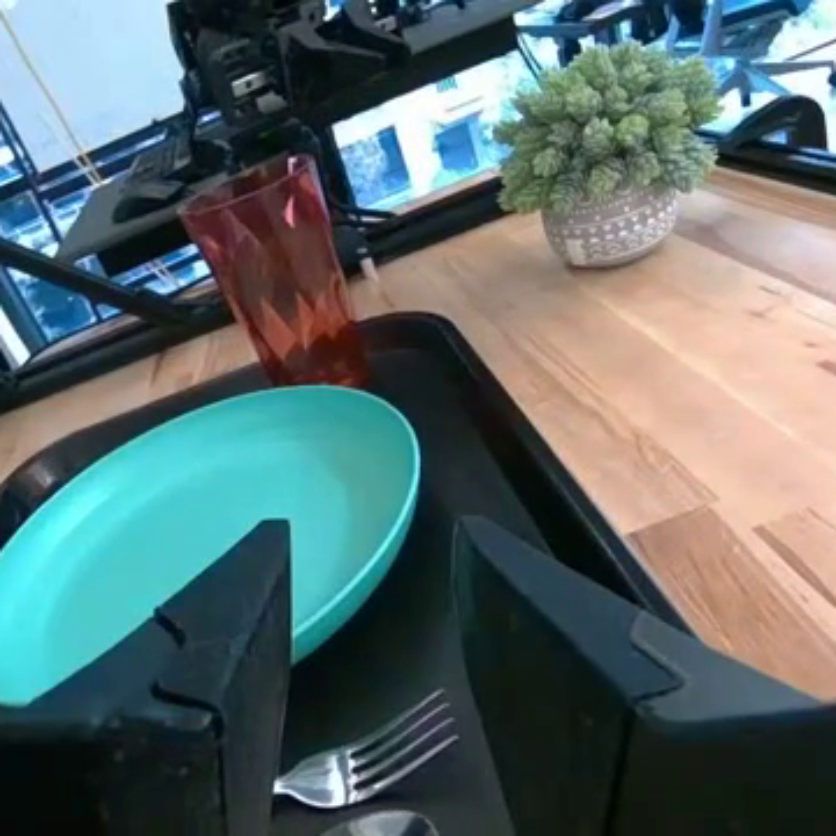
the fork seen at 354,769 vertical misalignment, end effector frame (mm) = down by 163
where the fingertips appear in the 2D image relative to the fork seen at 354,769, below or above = above
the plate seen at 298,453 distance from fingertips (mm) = 353
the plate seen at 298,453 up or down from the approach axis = down
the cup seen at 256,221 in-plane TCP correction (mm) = left by 42 and up by 8
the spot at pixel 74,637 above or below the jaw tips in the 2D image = below
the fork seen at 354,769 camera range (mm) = 277
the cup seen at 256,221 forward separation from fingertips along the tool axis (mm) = 369
